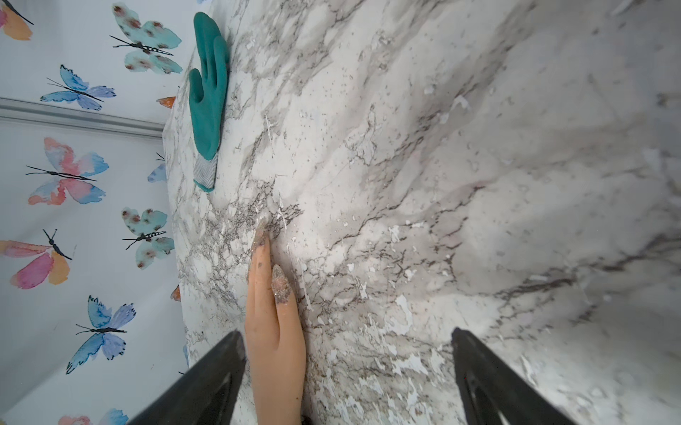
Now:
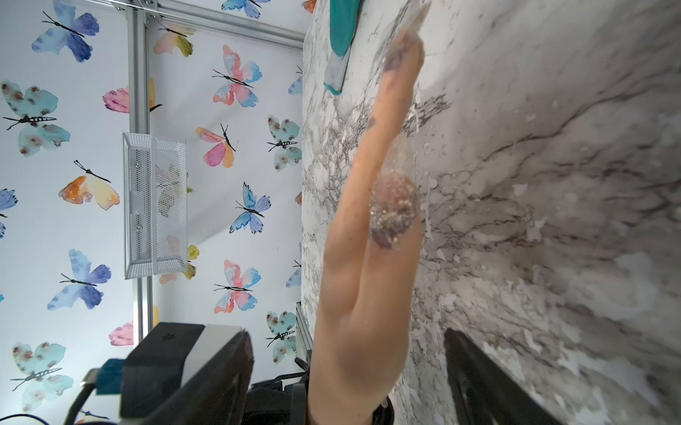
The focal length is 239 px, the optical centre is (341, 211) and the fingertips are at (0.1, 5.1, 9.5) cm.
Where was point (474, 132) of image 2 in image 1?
[321, 231]
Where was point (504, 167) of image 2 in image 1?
[341, 254]
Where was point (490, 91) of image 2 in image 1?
[323, 206]
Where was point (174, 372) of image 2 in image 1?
out of view
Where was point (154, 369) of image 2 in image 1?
out of view
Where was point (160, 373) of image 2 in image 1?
out of view
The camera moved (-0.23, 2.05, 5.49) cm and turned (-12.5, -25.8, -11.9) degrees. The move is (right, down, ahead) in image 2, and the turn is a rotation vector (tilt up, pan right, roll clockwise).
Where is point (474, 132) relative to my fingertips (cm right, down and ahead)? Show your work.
In image 1: (321, 231)
Lens distortion: small, but non-square pixels can throw off triangulation
Depth by eye ≈ 14.1 cm
Right of the camera ≈ 7.8 cm
Down from the camera ≈ -4.4 cm
From the fingertips = (right, down, depth) - fingertips = (7.8, -4.4, 14.1) - (0.1, 5.1, 9.5) = (7.7, -9.5, 4.6) cm
Is that point where the fingertips would close? no
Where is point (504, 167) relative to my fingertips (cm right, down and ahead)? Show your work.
In image 1: (341, 254)
Lens distortion: small
Corrected for the turn = (341, 254) rotated by (12.5, 25.8, 11.9) degrees = (451, 214)
Disparity in x = 451 - 504 = -53 px
Pixels from centre = 451 - 341 = 110 px
Depth = (focal length * move right - pixels from centre * move ahead) / disparity = (239 * (-0.23) - 110 * 5.49) / (-53) = (-54.97 - 603.9) / (-53) = -658.87 / (-53) = 12.4 cm
Right of the camera ≈ 8.5 cm
Down from the camera ≈ -2.1 cm
From the fingertips = (right, down, depth) - fingertips = (8.5, -2.1, 12.4) - (0.1, 5.1, 9.5) = (8.4, -7.2, 2.9) cm
Is that point where the fingertips would close? no
